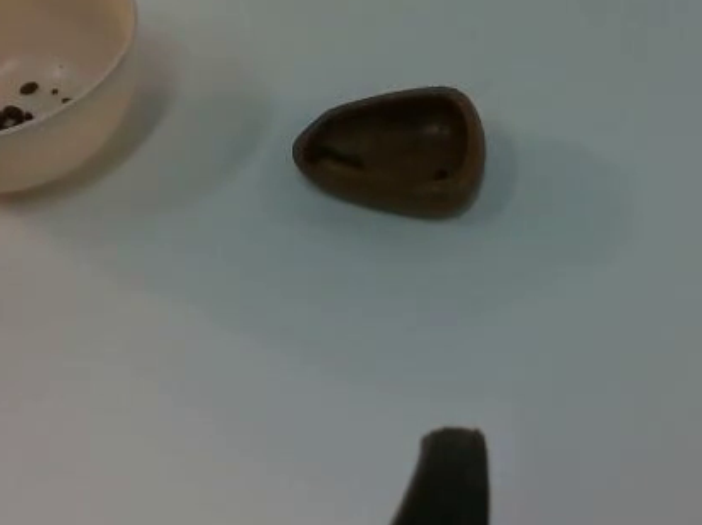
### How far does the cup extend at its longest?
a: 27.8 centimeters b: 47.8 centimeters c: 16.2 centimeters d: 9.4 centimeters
d

